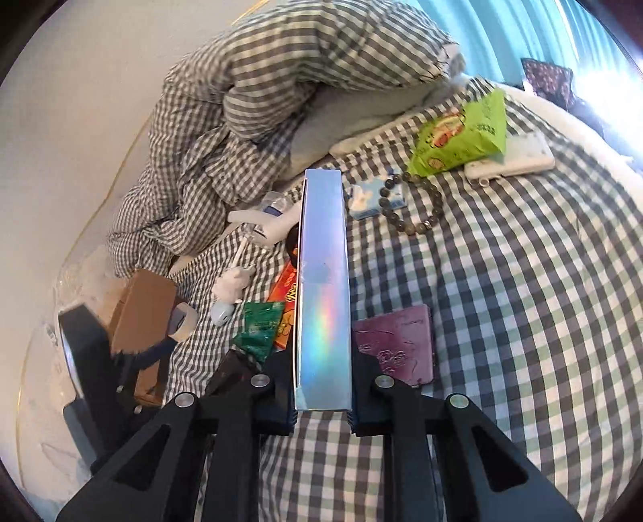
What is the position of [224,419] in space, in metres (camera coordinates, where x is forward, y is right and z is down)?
(0.058, -0.028, 0.043)

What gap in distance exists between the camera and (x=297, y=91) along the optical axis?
25.4 cm

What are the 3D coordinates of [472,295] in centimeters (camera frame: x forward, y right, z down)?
(16.3, 11.5, 2.0)

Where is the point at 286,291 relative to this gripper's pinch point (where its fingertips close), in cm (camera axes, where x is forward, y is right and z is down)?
(18.9, -4.7, -0.8)

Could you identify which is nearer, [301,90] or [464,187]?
[464,187]

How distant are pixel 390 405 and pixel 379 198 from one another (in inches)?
9.58

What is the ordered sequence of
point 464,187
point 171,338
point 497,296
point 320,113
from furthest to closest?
point 171,338
point 320,113
point 464,187
point 497,296

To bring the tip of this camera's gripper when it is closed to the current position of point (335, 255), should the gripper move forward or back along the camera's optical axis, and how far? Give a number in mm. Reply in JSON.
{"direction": "back", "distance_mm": 32}

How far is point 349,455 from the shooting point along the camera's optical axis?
0.147 m

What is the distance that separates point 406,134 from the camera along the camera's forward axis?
0.978 feet

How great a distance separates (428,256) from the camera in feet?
0.708

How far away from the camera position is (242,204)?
605 millimetres

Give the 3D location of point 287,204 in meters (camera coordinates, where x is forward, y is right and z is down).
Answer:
(0.389, -0.055, -0.104)

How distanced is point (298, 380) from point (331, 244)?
5.4 cm

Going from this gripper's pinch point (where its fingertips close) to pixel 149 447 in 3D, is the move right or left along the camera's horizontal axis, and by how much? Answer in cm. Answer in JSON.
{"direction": "left", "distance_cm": 4.8}

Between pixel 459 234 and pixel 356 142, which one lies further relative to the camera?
pixel 356 142

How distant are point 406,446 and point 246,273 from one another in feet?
1.193

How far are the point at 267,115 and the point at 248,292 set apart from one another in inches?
10.48

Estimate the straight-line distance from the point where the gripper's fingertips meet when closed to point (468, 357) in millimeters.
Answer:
104

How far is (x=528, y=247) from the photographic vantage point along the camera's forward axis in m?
0.144

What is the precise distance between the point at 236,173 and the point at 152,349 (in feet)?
1.231

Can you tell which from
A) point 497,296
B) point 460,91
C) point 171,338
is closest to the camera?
point 497,296

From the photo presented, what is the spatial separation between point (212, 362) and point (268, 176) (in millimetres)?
346

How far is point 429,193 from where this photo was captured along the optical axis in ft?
0.826

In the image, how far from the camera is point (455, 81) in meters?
0.254

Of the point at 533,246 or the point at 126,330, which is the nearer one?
the point at 533,246

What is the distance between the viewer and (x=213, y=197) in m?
0.561
